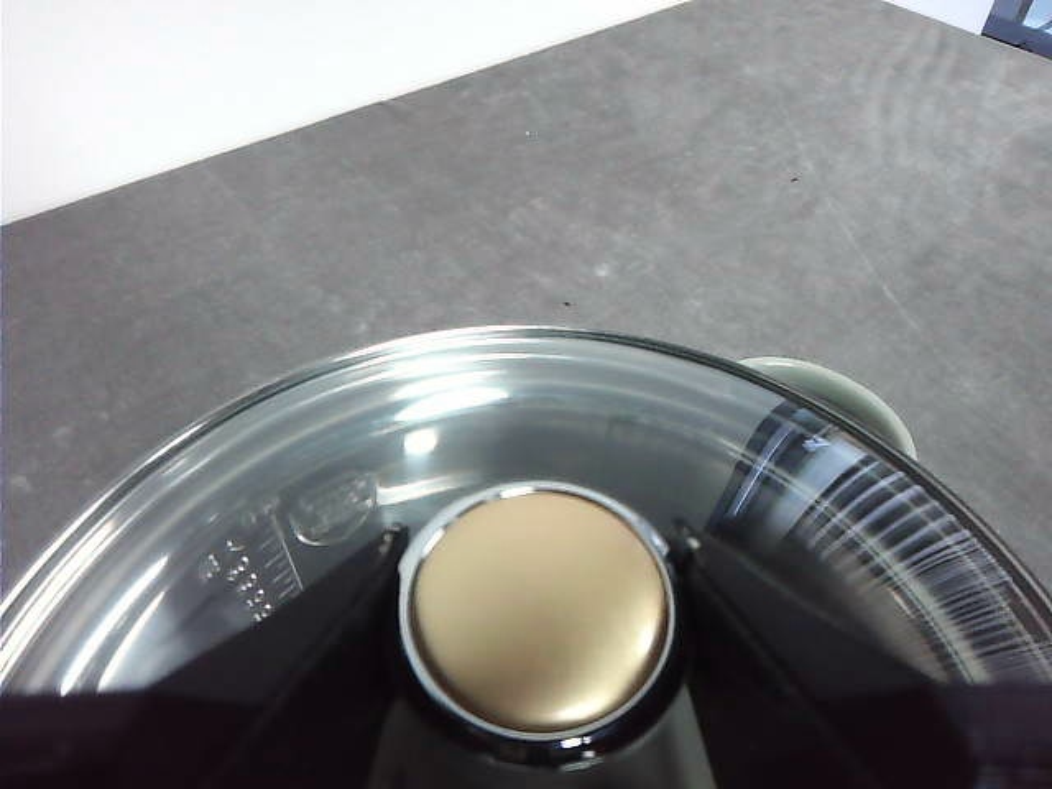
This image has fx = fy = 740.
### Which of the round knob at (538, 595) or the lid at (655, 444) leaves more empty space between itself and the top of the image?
The round knob.

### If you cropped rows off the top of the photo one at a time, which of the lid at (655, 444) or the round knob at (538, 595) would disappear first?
The lid.

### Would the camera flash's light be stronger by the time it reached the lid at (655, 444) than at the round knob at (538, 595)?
No.

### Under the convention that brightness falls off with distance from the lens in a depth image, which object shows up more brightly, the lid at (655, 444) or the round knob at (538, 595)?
The round knob.

